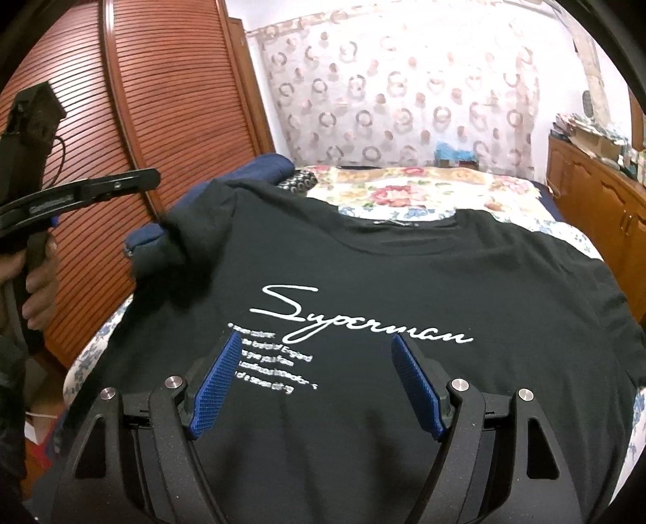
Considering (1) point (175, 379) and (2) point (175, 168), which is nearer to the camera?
(1) point (175, 379)

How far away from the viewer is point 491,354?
0.139 m

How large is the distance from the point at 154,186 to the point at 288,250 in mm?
171

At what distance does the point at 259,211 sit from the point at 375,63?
6.295 feet

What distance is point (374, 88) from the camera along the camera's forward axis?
153.8cm

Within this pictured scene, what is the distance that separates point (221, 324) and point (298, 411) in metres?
0.120

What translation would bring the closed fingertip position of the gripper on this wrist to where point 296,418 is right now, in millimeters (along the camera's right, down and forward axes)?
(-14, 63, 12)

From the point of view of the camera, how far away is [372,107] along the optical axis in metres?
1.651

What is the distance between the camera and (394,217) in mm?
333

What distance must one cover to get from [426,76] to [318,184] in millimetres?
1279

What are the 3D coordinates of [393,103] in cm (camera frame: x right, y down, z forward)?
(60.8, -128.1, 156.9)

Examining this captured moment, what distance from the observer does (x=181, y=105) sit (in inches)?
30.12

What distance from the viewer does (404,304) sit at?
7.99 inches

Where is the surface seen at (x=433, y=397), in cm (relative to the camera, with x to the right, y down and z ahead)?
(3.9, 4.3, 6.7)

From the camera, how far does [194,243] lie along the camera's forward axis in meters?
0.259

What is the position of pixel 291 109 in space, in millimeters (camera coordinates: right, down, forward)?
(-219, -1411, 1898)

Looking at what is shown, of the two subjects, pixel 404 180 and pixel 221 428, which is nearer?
pixel 221 428

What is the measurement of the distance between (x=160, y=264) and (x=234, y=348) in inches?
8.21

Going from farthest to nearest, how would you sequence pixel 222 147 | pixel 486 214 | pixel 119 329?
pixel 222 147 > pixel 486 214 > pixel 119 329

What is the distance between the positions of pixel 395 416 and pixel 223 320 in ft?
0.573

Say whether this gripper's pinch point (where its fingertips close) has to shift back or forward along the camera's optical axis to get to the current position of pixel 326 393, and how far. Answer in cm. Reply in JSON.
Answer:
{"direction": "forward", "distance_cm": 2.5}

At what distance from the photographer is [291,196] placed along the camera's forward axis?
0.339m

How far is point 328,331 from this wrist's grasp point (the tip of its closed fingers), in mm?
73

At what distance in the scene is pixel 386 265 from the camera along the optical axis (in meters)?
0.247

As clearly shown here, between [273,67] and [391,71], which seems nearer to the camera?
[391,71]

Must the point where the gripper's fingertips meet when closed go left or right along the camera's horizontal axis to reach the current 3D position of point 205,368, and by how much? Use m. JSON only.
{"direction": "left", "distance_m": 0.041}

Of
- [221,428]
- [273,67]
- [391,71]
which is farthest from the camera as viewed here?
[273,67]
